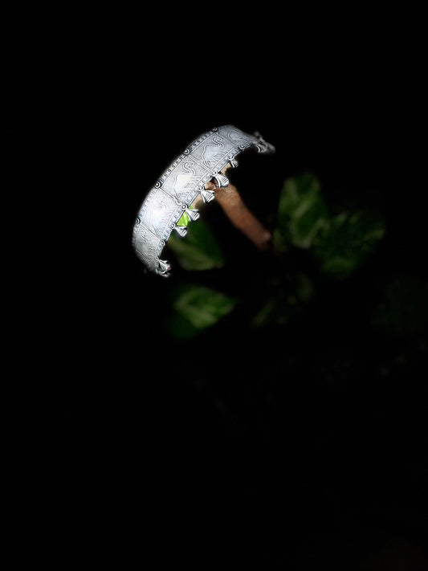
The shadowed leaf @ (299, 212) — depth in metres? around 0.223 m
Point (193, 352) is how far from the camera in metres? around 0.249 m
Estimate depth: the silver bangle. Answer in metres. around 0.150 m
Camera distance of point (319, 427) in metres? around 0.221 m
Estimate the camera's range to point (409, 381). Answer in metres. around 0.219 m
